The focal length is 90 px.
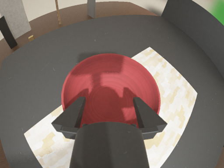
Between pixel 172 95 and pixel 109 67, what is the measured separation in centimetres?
16.2

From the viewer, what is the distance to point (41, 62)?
196 millimetres

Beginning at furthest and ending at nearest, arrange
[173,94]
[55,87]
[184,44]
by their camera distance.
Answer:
[184,44] > [173,94] > [55,87]

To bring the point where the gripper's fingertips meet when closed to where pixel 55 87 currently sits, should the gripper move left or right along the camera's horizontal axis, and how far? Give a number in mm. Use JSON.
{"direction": "left", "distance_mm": 112}

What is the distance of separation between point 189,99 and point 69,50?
0.35m

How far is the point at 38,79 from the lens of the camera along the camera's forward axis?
17.2cm

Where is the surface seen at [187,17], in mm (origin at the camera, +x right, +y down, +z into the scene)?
(520, -457, 395)

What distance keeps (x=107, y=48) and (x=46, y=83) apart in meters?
0.17

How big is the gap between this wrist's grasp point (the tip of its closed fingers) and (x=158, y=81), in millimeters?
150

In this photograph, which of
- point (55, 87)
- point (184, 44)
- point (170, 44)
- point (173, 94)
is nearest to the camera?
point (55, 87)

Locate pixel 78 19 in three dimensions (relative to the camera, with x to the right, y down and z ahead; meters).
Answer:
(-0.954, -1.827, 2.116)

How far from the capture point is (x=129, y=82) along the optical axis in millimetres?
178

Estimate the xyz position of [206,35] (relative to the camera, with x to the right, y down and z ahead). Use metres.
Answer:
(0.617, -0.321, 0.341)

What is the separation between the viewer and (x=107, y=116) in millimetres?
154

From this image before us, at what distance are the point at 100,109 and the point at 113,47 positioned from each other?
0.564ft

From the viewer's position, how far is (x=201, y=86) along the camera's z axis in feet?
0.76

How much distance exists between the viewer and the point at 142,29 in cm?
33.8

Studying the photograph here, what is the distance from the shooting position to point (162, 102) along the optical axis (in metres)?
0.18

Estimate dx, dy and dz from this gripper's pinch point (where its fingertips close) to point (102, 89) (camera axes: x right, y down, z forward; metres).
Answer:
(-0.015, -0.009, 0.060)

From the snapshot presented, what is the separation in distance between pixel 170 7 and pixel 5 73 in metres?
0.98

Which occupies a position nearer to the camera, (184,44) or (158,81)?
(158,81)

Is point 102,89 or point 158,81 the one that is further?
point 158,81

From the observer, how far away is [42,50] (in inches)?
8.54

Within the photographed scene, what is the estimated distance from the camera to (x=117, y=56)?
0.16 metres

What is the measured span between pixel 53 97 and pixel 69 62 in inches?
3.57
